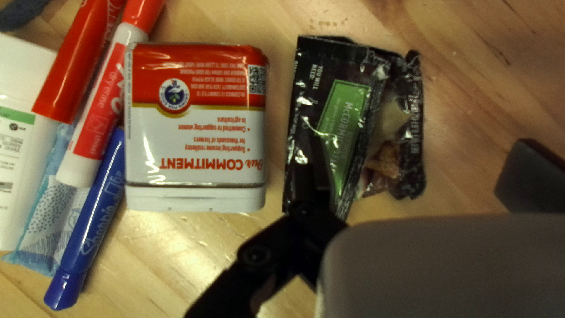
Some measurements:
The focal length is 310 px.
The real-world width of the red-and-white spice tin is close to 6.7 cm.
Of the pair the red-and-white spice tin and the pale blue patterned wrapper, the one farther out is the pale blue patterned wrapper.
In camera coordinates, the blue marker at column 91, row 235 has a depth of 18.4 cm.
